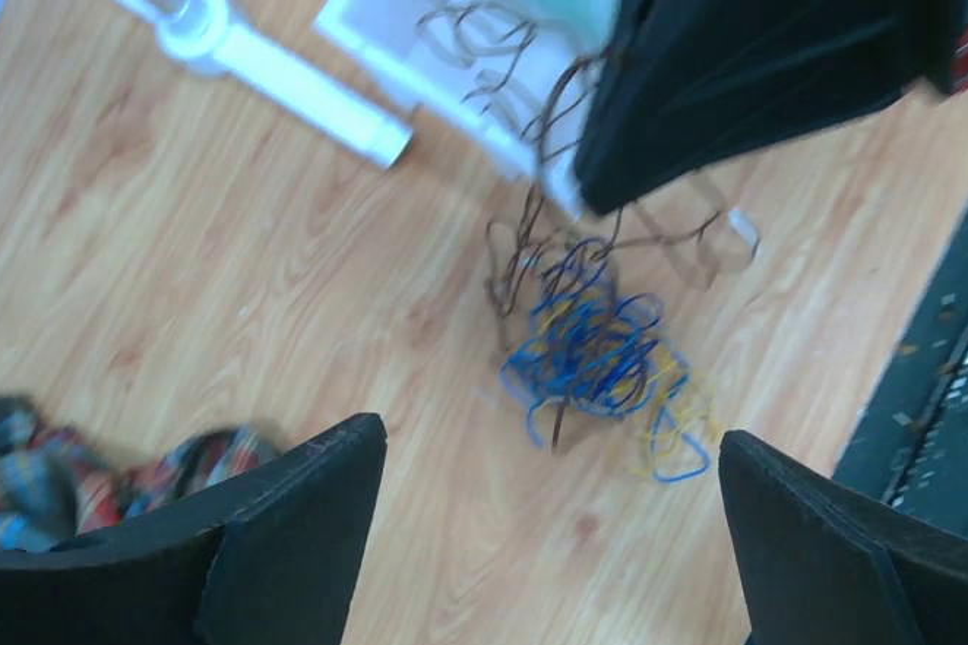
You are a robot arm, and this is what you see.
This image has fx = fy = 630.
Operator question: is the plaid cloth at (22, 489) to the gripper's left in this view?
Yes.
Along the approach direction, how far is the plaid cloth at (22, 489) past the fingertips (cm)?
About 10.1 cm.
